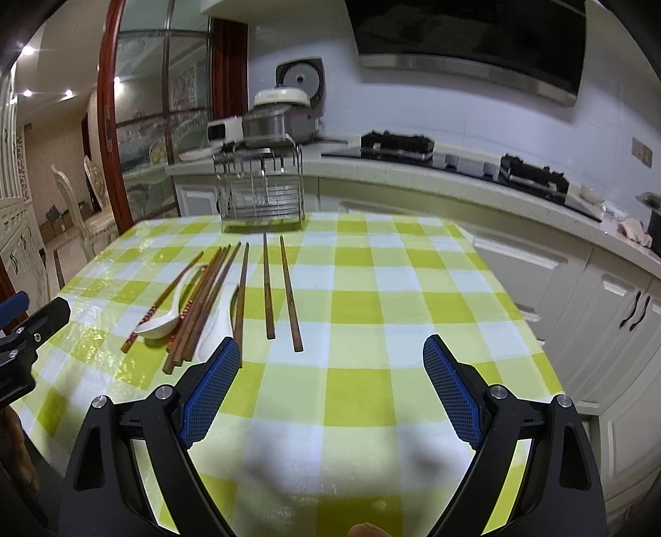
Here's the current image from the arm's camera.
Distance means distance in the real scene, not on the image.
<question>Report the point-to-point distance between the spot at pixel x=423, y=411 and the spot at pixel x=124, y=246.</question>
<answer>Around 62.8 cm, point to point.</answer>
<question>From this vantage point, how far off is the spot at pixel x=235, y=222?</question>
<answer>Depth: 43.1 cm.</answer>
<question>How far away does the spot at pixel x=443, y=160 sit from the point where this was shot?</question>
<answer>That's 65.4 cm.</answer>
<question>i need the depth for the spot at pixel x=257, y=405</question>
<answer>18.0 cm.</answer>
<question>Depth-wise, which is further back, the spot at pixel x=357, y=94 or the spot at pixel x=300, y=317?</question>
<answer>The more distant is the spot at pixel x=357, y=94.</answer>
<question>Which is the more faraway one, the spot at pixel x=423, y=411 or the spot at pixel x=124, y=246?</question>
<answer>the spot at pixel x=124, y=246</answer>
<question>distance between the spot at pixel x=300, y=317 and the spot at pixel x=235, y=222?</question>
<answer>About 25.6 cm apart.</answer>
